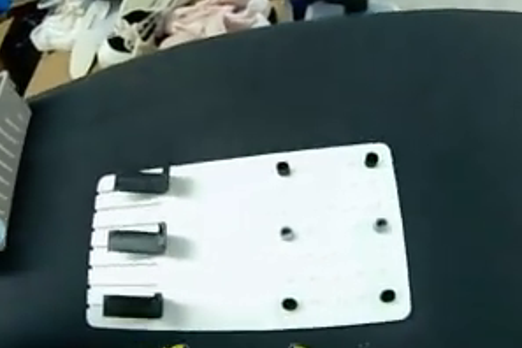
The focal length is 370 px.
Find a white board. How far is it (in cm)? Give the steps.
Position in the image: (229, 273)
Opposite edges: (234, 159), (250, 329)
Size in the image = sqrt((250 - 234)^2 + (329 - 159)^2) = 171 px
Actual size ≈ 15.7 cm
Distance = focal length * actual size / size in the image = 370 * 15.7 / 171 = 34.0 cm
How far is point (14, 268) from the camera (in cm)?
39.3
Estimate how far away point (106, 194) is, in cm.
37.9
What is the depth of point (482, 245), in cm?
27.8
